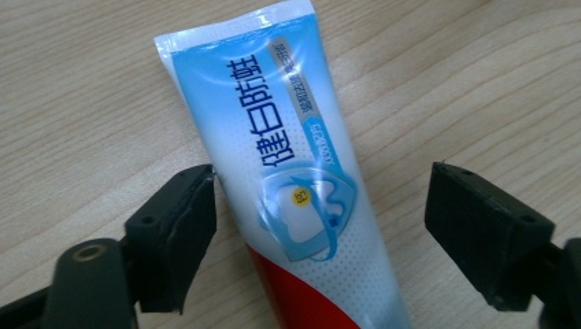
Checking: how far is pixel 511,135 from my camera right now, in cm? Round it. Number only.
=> 12
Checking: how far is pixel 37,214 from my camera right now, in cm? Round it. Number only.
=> 11
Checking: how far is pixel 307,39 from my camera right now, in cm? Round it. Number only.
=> 11
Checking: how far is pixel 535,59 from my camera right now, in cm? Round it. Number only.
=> 12
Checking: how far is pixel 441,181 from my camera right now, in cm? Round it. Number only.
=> 9
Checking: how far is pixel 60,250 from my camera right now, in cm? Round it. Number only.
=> 11
